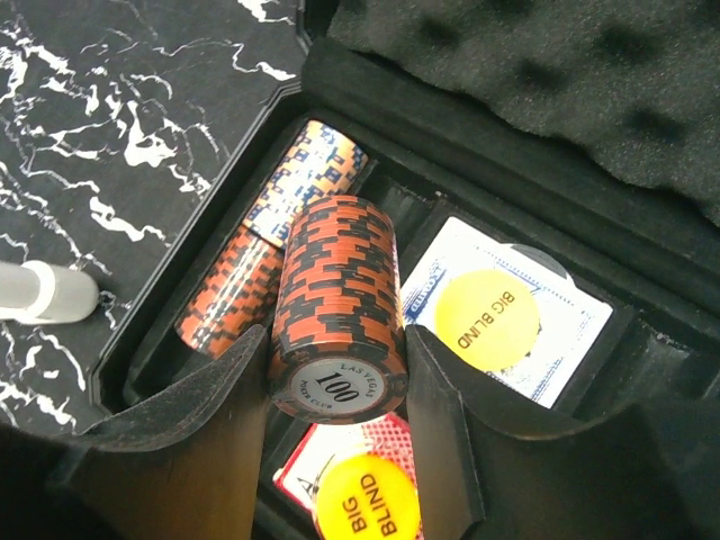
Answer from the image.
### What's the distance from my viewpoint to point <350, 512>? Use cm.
Roughly 22.5 centimetres

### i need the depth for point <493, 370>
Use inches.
Roughly 8.9 inches

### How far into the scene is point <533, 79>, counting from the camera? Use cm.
Roughly 21.6 centimetres

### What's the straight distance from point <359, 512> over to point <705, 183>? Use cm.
Roughly 20.4 centimetres

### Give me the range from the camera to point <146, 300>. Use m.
Roughly 0.258 metres

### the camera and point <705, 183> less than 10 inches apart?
Yes

